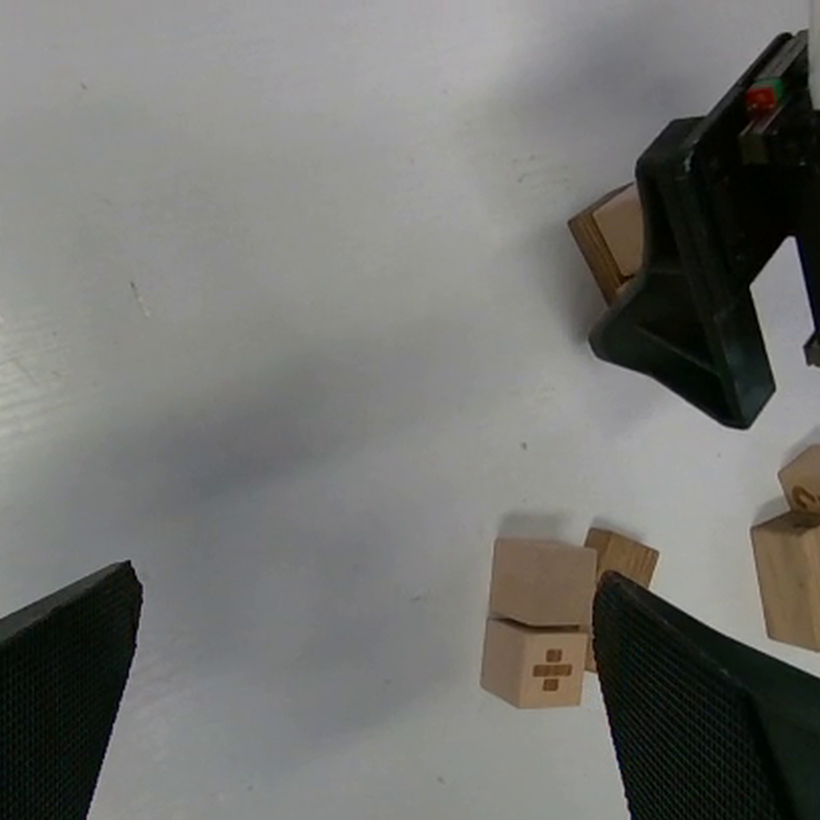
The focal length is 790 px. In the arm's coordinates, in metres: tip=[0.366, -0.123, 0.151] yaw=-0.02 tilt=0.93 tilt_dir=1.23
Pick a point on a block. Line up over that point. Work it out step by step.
Block: at (800, 549)
Going straight down, the gripper lands at: (220, 529)
Offset right in the picture ≈ 0.263 m
Offset up in the picture ≈ -0.012 m
Picture right, in the arm's axes = (cos(yaw), sin(yaw)) = (cos(-0.02), sin(-0.02)) = (1.000, -0.020)
Picture up, in the arm's axes = (-sin(yaw), cos(yaw)) = (0.020, 1.000)
Move = offset right × picture right + offset up × picture up = 0.263 × (1.000, -0.020) + (-0.012) × (0.020, 1.000) = (0.263, -0.017) m
New position = tip + move = (0.366, -0.123) + (0.263, -0.017) = (0.629, -0.140) m
Length of the move = √(0.263² + (-0.017)²) = 0.264 m
Lined up before the move (within 0.02 m)? 0.264 ≥ 0.02, so no
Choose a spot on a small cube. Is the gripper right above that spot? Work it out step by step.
Small cube: at (530, 669)
Going straight down, the gripper lands at: (220, 529)
Offset right in the picture ≈ 0.115 m
Offset up in the picture ≈ -0.055 m
Picture right, in the arm's axes = (cos(yaw), sin(yaw)) = (cos(-0.02), sin(-0.02)) = (1.000, -0.020)
Picture up, in the arm's axes = (-sin(yaw), cos(yaw)) = (0.020, 1.000)
Move = offset right × picture right + offset up × picture up = 0.115 × (1.000, -0.020) + (-0.055) × (0.020, 1.000) = (0.114, -0.057) m
New position = tip + move = (0.366, -0.123) + (0.114, -0.057) = (0.480, -0.180) m
Length of the move = √(0.114² + (-0.057)²) = 0.127 m
Lined up (within 0.02 m)? 0.127 ≥ 0.02, so no
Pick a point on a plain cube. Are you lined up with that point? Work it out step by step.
Plain cube: at (621, 555)
Going straight down, the gripper lands at: (220, 529)
Offset right in the picture ≈ 0.169 m
Offset up in the picture ≈ -0.013 m
Picture right, in the arm's axes = (cos(yaw), sin(yaw)) = (cos(-0.02), sin(-0.02)) = (1.000, -0.020)
Picture up, in the arm's axes = (-sin(yaw), cos(yaw)) = (0.020, 1.000)
Move = offset right × picture right + offset up × picture up = 0.169 × (1.000, -0.020) + (-0.013) × (0.020, 1.000) = (0.169, -0.016) m
New position = tip + move = (0.366, -0.123) + (0.169, -0.016) = (0.535, -0.139) m
Length of the move = √(0.169² + (-0.016)²) = 0.170 m
Lined up (within 0.02 m)? 0.170 ≥ 0.02, so no
